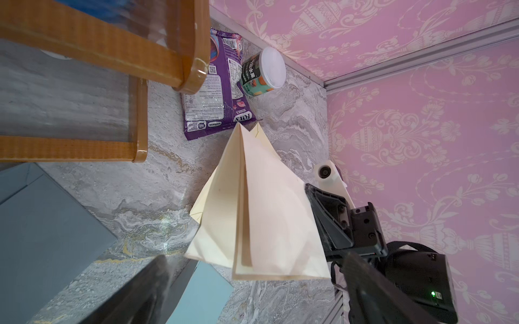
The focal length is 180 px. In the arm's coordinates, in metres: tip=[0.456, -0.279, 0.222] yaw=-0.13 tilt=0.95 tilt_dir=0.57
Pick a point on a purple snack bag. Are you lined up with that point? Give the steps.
Purple snack bag: at (217, 107)
Spot straight below the gripper: (142, 210)
Offset right in the image ≈ 0.086 m
Offset up in the image ≈ 0.142 m
Image right, in the arm's axes = (cos(yaw), sin(yaw)) = (cos(-0.13), sin(-0.13)) = (0.992, -0.130)
Image up, in the arm's axes = (-sin(yaw), cos(yaw)) = (0.130, 0.992)
Move = offset right × image right + offset up × image up = 0.086 × (0.992, -0.130) + 0.142 × (0.130, 0.992) = (0.104, 0.130) m
Goal = tip + move = (0.456, -0.279) + (0.104, 0.130) = (0.560, -0.149) m
Distance to move = √(0.104² + 0.130²) = 0.166 m
Lined up (within 0.02 m)? 0.166 ≥ 0.02, so no
